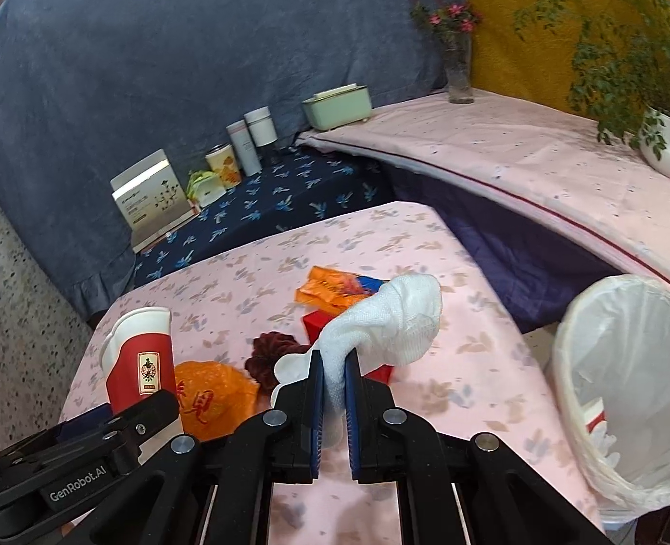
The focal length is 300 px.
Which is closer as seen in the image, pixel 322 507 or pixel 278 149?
pixel 322 507

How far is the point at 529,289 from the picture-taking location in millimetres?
599

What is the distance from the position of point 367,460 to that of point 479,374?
0.651 feet

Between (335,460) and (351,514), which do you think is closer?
(351,514)

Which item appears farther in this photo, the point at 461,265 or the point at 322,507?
the point at 461,265

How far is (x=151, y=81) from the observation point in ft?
2.075

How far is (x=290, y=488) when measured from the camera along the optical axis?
0.189 m

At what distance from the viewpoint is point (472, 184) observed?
16.83 inches

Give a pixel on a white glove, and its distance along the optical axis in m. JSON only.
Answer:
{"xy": [391, 324], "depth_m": 0.130}

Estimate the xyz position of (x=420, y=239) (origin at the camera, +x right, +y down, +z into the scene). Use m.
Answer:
(0.113, -0.045, 0.382)

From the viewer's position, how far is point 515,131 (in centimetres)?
55.9

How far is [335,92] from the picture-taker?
0.776m

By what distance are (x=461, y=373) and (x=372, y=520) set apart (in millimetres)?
142

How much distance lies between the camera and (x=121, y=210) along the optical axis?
73.9cm

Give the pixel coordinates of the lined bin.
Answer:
(641, 395)

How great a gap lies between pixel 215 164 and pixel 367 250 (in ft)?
2.220

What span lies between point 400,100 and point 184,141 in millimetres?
813

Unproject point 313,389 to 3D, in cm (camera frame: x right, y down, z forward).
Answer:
(-0.7, 3.8, 9.2)

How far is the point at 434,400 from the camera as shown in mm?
219
